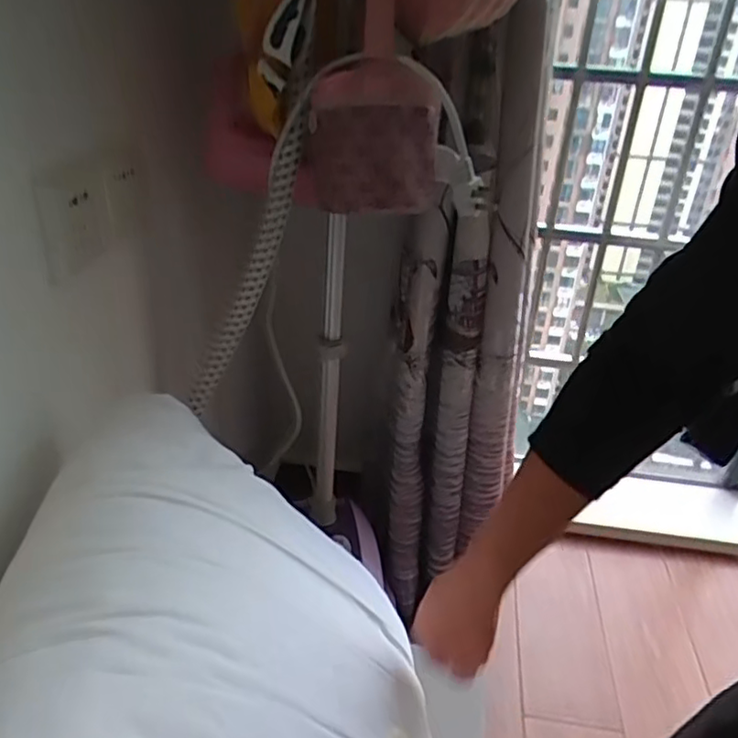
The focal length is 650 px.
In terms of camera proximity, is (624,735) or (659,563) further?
(659,563)

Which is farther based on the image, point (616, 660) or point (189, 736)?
point (616, 660)

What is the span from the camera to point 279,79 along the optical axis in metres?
0.602

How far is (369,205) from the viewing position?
59.5cm

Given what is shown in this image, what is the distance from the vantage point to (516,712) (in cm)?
96.4

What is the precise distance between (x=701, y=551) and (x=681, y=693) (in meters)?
0.324

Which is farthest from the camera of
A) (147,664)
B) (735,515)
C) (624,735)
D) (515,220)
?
(735,515)

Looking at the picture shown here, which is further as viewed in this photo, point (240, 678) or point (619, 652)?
point (619, 652)

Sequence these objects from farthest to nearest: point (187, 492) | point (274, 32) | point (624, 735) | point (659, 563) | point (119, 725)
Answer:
point (659, 563)
point (624, 735)
point (274, 32)
point (187, 492)
point (119, 725)

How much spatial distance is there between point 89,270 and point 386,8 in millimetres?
361

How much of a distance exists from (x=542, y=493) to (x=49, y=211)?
45.2 centimetres

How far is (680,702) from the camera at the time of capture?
1.023 metres

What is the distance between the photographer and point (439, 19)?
0.579 m

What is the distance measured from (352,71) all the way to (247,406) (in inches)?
17.03

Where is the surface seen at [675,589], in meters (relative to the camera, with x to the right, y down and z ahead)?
(0.576, 0.414, 1.217)

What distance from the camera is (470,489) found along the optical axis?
100.9cm

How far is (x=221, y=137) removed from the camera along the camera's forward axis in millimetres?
630

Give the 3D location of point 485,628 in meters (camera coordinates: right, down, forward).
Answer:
(0.089, 0.198, 0.494)

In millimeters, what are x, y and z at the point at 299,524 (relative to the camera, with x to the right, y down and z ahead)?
(-66, 147, 615)

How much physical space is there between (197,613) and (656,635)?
40.97 inches

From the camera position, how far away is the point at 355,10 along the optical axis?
644 millimetres

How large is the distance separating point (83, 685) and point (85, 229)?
0.398 m

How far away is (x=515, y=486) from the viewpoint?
482mm
